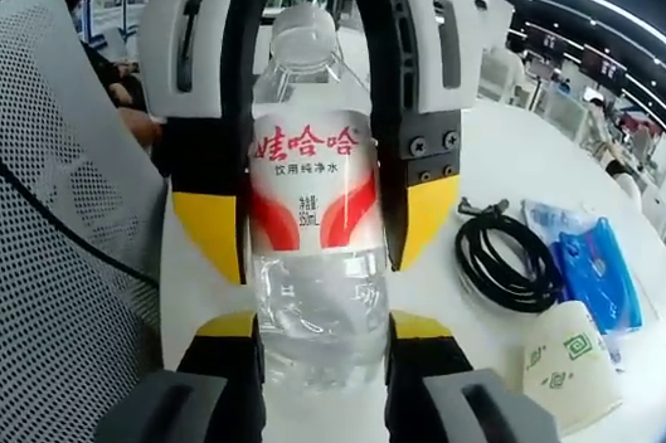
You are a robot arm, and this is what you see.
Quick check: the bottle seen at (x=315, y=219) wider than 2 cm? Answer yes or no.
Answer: yes
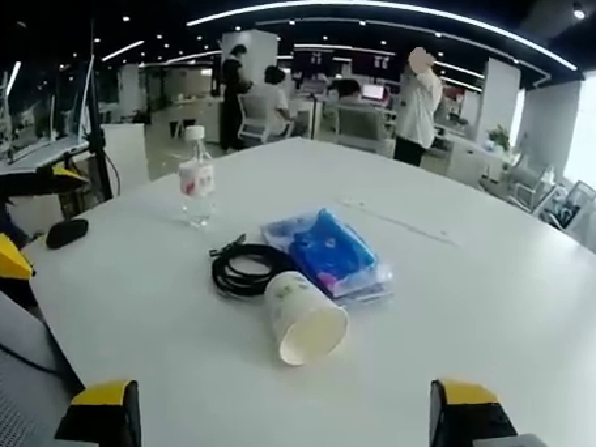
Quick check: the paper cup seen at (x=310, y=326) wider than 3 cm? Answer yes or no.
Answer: yes
